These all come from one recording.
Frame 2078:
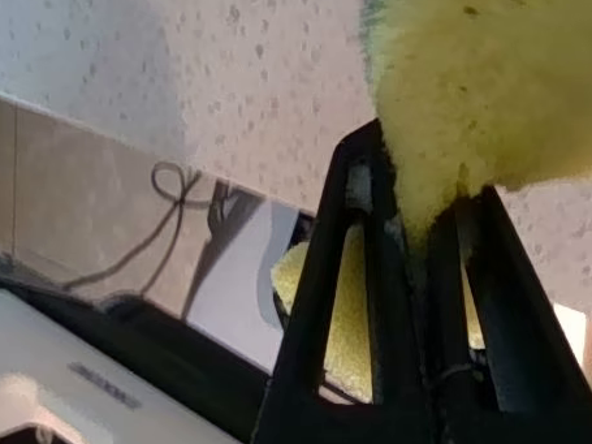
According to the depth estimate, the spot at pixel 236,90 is thirty-one centimetres from the camera.
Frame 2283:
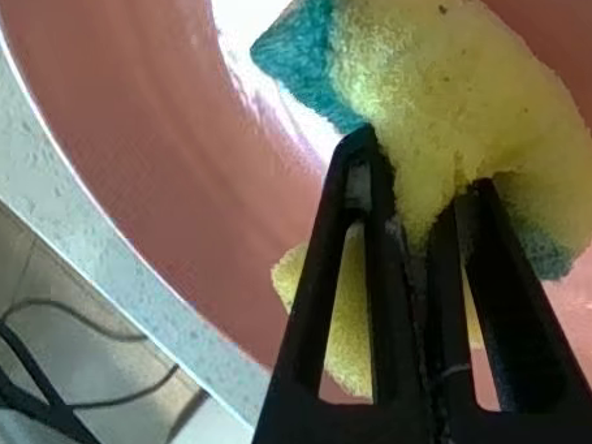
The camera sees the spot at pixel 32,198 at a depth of thirty-seven centimetres.
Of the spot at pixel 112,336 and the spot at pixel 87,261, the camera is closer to the spot at pixel 87,261.
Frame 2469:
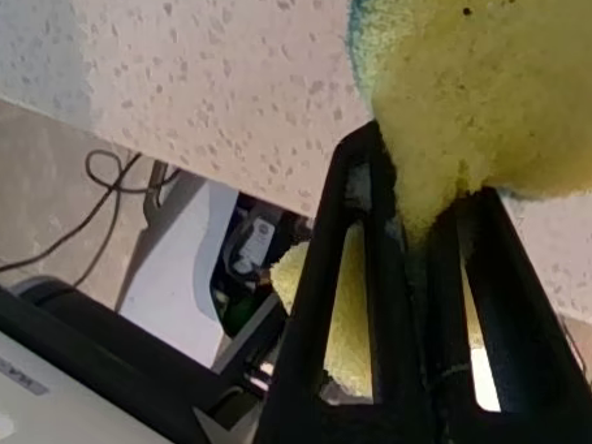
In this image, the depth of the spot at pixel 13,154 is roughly one hundred fifty-seven centimetres.
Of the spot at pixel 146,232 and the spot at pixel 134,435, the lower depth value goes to the spot at pixel 134,435.
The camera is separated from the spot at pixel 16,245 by one hundred sixty-one centimetres.
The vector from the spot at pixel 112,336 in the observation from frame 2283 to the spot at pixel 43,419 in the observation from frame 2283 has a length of one hundred thirteen centimetres.
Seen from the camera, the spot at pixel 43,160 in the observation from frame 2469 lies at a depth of one hundred fifty-four centimetres.
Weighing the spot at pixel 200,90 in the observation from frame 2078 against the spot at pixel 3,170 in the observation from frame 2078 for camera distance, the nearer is the spot at pixel 200,90 in the observation from frame 2078.
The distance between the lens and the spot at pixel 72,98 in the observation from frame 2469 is thirty-one centimetres.
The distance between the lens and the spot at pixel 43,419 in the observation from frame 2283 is forty-four centimetres.
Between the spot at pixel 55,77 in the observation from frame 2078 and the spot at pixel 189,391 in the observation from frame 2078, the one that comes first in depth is the spot at pixel 55,77 in the observation from frame 2078.
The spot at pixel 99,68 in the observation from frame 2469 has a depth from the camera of thirty centimetres.
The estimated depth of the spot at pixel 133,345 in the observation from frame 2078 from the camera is forty-six centimetres.
